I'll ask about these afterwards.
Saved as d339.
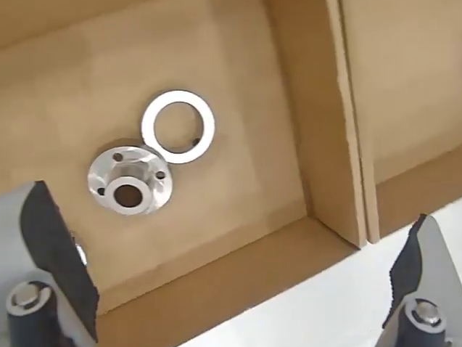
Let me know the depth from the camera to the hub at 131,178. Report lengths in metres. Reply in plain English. 0.219 m or so.
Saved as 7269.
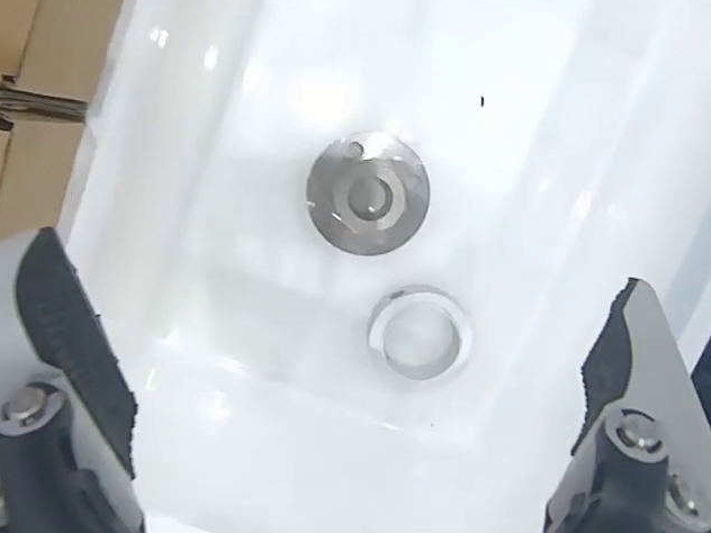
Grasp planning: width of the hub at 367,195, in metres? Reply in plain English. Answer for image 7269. Maybe 0.055 m.
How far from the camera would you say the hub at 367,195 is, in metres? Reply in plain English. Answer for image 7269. 0.229 m, roughly.
